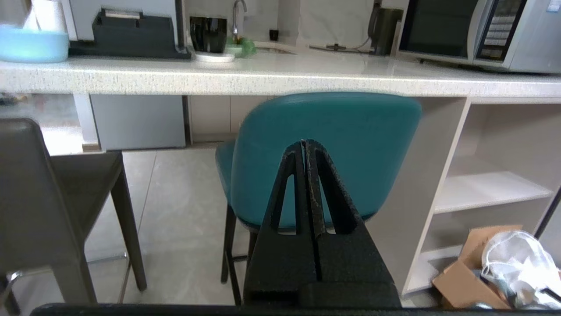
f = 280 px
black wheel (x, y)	black wheel not found
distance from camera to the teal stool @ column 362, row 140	52.2cm
